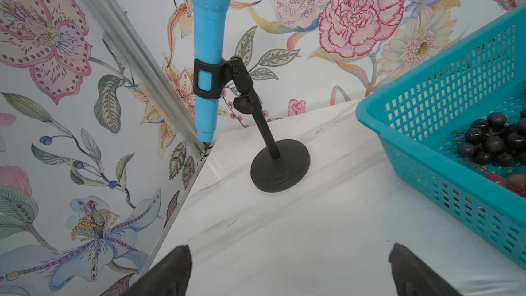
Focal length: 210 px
If this image is rotated 90 degrees clockwise, would the blue microphone at (210, 25) end up below or above the gripper? Format: JSON
=> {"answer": "above"}
A tray lid slides in from the camera's right side. Which is hidden first: the blue microphone at (210, 25) or the grapes at (525, 140)? Format: JSON
=> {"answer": "the grapes"}
If I pad the canvas so the grapes at (525, 140) ends up centred, which side needs the extra padding, right or left? Format: JSON
=> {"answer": "right"}
If each object's y is its pixel distance from the top edge of the image, which is nearer zero, the blue microphone at (210, 25) or the grapes at (525, 140)? Format: JSON
=> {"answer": "the blue microphone"}
